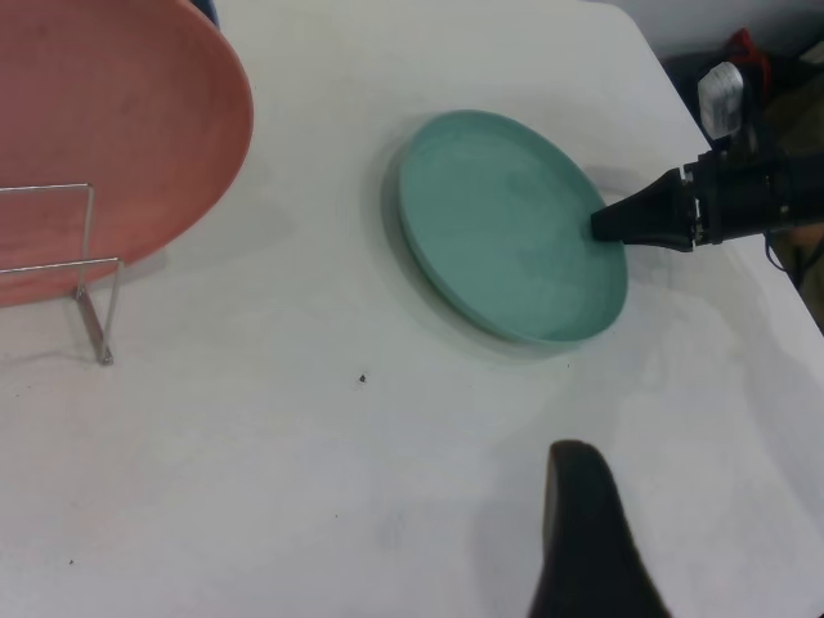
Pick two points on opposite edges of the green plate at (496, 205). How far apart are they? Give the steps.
Physical size ≈ 19.2 cm
Edge pixels: (415, 136), (606, 326)
Size in the image = √((606 − 415)² + (326 − 136)²) = 269 px
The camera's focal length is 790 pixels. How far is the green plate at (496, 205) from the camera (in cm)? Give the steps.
Distance from the camera = focal length × physical size ÷ size in the image = 790 × 19.2 ÷ 269 = 56.4 cm
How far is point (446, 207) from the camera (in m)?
0.55
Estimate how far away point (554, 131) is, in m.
0.67
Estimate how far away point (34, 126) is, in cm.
35.2
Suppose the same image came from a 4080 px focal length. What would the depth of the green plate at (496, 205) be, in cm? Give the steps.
Distance from the camera = focal length × physical size ÷ size in the image = 4080 × 19.2 ÷ 269 = 291.2 cm
